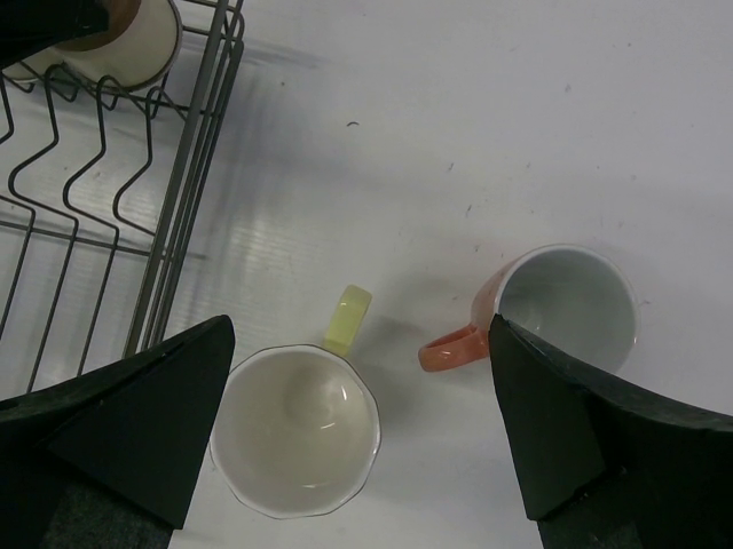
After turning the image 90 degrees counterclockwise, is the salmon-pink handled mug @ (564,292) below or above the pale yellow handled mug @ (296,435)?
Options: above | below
above

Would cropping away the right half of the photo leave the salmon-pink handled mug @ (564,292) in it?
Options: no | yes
no

